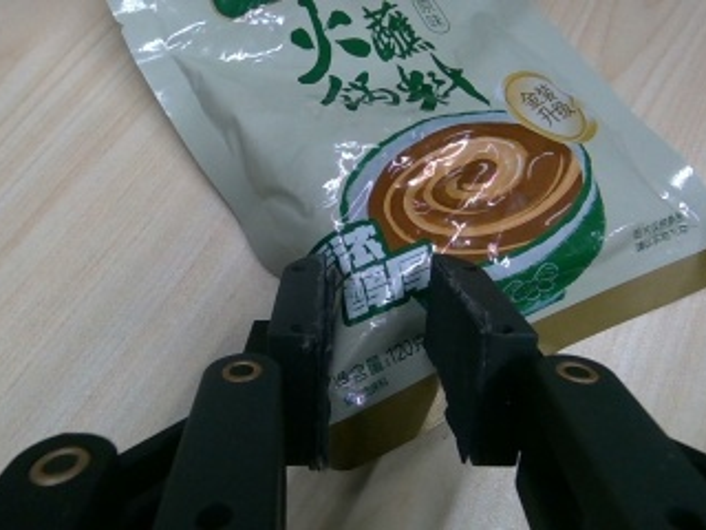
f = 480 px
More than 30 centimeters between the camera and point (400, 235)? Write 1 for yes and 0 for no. 0
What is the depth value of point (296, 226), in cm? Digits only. 11.8
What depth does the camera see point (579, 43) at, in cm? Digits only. 16.6
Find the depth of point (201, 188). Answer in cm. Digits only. 13.9
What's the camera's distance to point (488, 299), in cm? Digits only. 7.9
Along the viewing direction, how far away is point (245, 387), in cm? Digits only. 6.4
